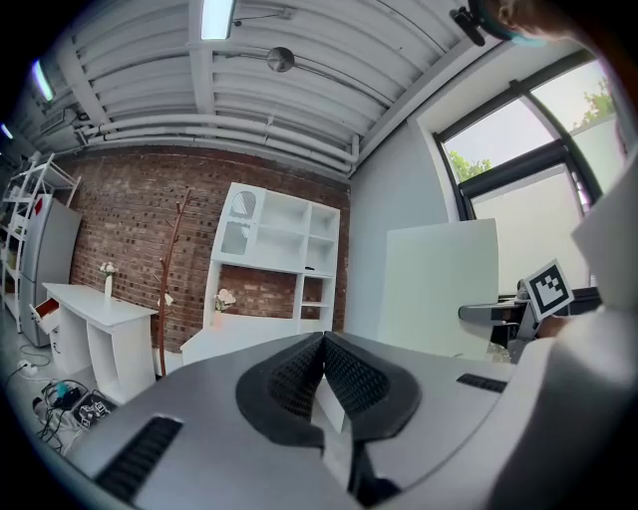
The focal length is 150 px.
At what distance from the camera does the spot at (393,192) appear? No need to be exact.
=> 1.20 meters
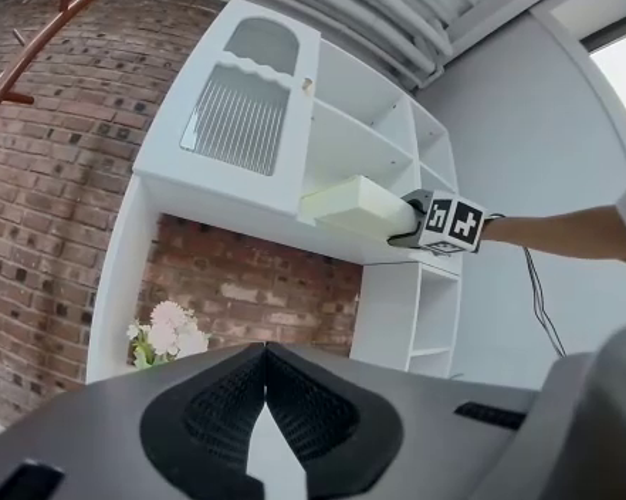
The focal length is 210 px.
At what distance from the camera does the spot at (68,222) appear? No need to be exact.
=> 0.37 meters
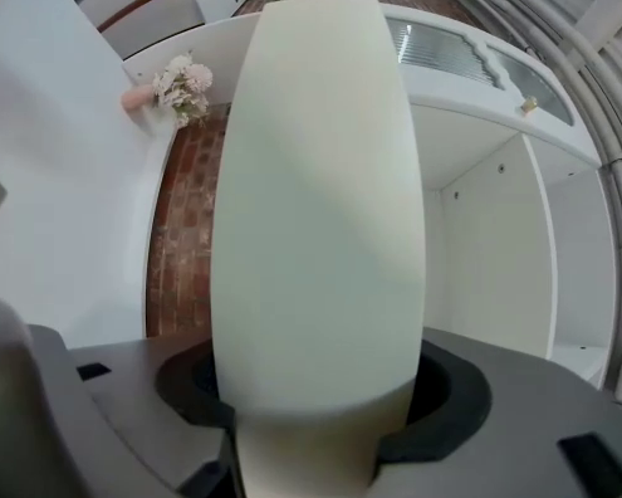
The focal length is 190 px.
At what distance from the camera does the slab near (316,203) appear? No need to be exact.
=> 0.06 meters
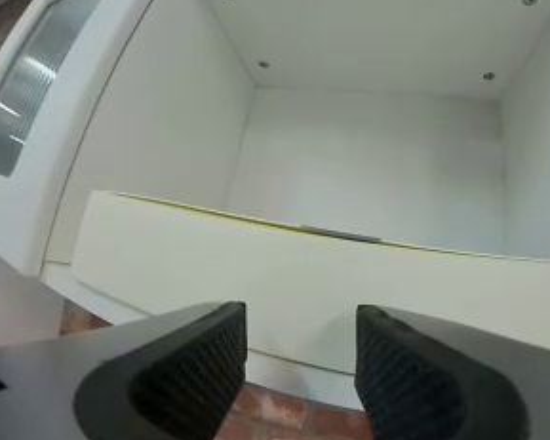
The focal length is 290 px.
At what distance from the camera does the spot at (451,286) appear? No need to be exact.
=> 0.12 meters
